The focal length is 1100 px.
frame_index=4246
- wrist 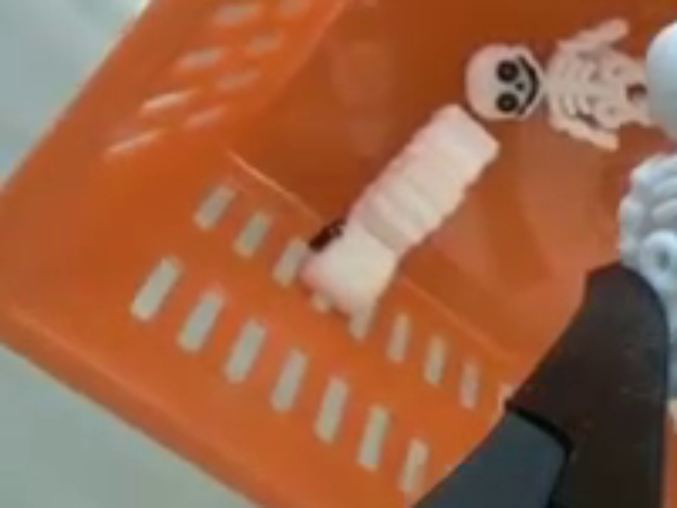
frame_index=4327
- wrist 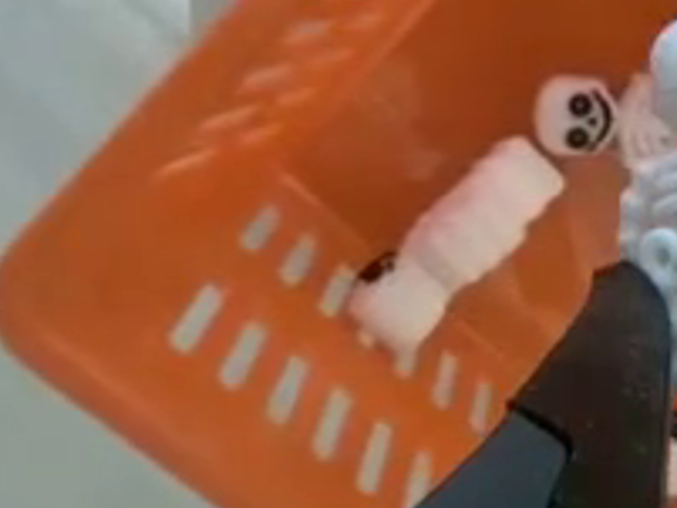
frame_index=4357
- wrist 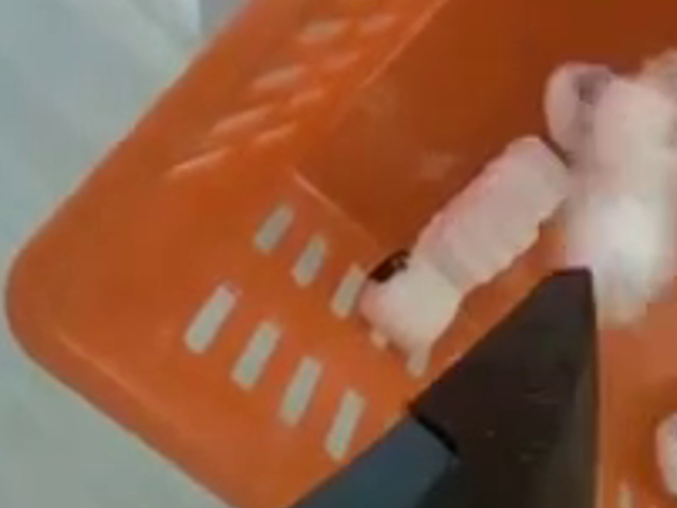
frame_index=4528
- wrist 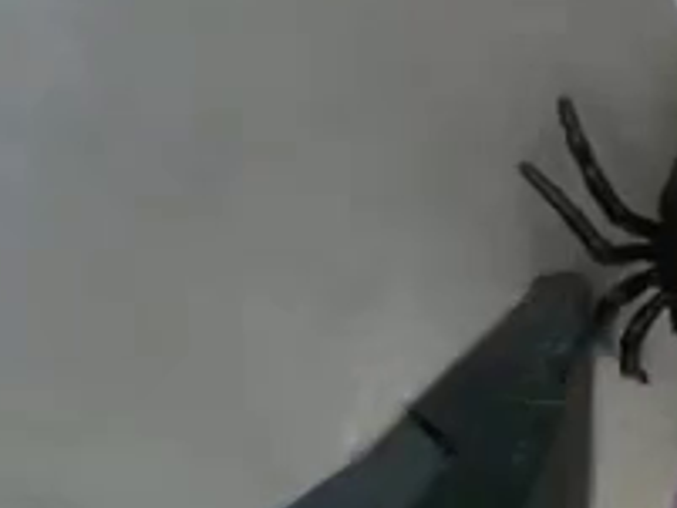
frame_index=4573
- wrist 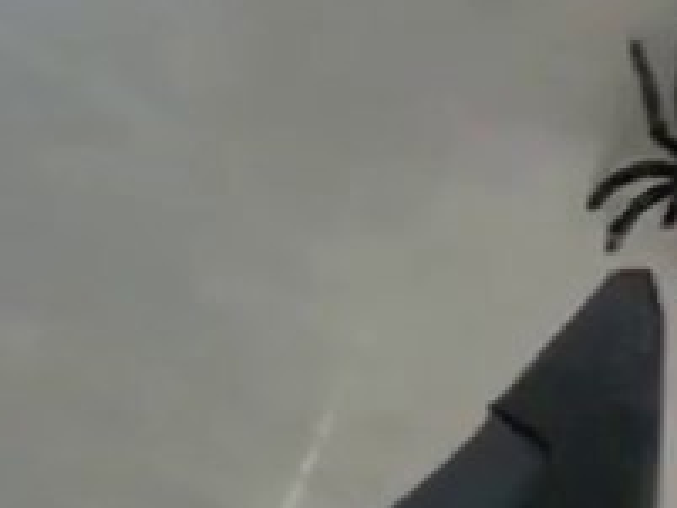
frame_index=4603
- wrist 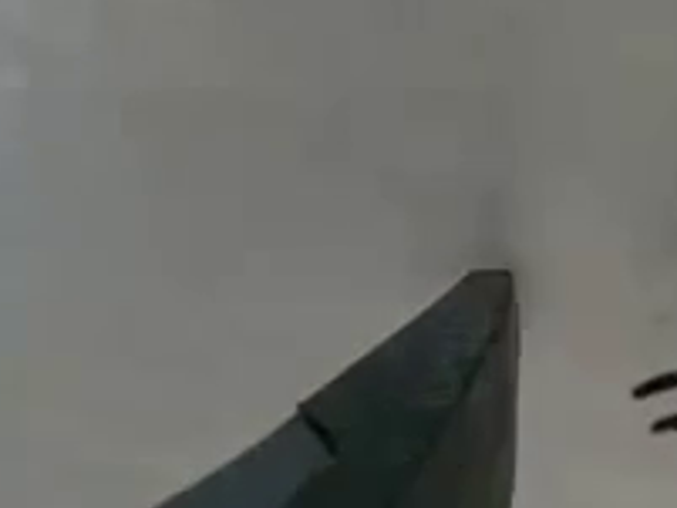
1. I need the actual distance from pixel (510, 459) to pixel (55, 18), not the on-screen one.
56 millimetres.
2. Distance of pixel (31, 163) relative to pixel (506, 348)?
49 millimetres.
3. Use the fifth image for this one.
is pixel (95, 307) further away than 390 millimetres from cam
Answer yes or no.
No.
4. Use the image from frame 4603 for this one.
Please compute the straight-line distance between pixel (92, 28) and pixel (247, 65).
14 millimetres.
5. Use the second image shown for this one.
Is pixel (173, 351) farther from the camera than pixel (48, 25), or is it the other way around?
Pixel (48, 25).
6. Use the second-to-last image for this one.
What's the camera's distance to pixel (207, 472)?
167 millimetres.
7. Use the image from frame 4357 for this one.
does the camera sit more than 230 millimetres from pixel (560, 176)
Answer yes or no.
No.
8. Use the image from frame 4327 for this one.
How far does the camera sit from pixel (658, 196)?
103 millimetres.
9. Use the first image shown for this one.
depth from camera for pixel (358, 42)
173 millimetres.
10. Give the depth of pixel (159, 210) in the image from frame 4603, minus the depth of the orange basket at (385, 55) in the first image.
-61 millimetres.
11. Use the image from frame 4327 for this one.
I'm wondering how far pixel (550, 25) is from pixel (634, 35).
13 millimetres.
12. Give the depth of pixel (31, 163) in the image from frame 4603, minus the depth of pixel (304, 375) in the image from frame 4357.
-32 millimetres.
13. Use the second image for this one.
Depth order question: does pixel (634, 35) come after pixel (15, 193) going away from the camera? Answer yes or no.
No.
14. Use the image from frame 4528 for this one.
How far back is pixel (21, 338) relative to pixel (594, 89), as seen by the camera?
22 millimetres.
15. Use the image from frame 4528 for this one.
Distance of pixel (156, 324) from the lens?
109 millimetres.
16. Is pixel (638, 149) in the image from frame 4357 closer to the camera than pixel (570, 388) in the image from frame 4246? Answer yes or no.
No.
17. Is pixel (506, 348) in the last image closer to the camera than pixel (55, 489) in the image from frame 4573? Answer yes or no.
Yes.
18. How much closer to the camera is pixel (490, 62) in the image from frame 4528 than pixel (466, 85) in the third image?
71 millimetres.
